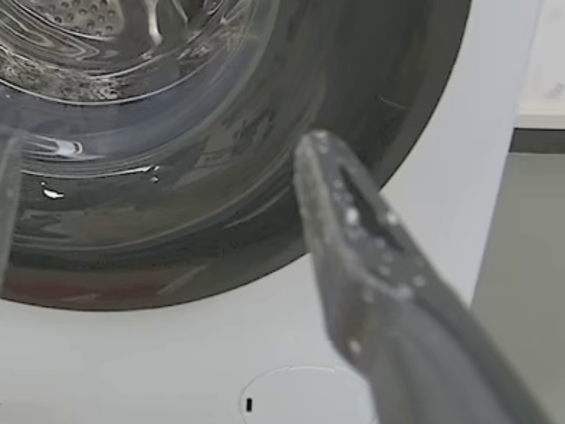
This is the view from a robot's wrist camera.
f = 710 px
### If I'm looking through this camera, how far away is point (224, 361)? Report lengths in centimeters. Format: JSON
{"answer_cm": 62.7}

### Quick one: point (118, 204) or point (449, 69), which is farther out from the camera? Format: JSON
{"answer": "point (118, 204)"}

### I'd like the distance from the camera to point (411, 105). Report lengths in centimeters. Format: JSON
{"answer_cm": 42.1}

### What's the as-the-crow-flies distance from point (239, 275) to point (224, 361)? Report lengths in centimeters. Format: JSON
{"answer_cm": 15.9}

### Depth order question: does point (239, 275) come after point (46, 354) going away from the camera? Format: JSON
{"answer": false}

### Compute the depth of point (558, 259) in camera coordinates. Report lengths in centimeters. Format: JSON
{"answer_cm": 101.3}

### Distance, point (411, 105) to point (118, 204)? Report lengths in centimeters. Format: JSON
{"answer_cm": 20.3}

